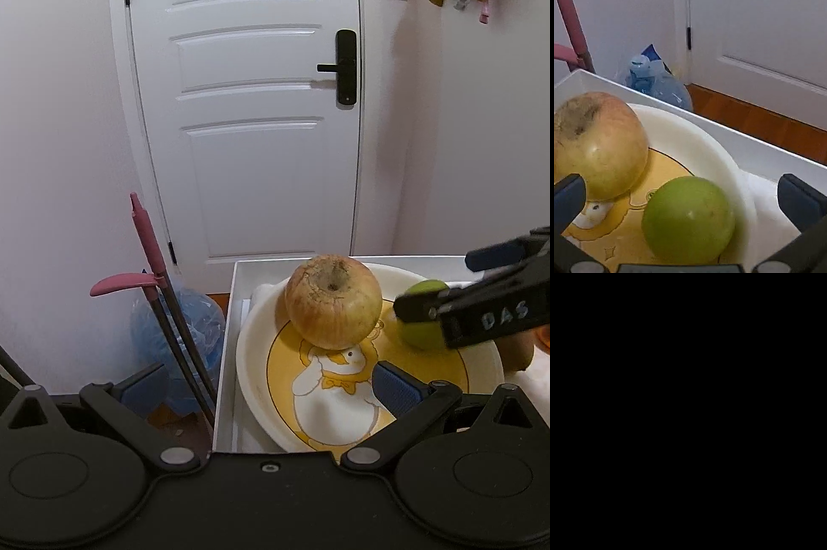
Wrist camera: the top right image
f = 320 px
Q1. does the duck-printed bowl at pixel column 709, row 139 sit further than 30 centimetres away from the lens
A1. Nope

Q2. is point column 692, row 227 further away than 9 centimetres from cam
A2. Yep

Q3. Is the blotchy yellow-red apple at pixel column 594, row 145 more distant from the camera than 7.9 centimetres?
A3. Yep

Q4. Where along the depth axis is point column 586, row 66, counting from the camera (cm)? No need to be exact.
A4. 45 centimetres

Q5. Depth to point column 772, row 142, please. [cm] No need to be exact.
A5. 128 centimetres

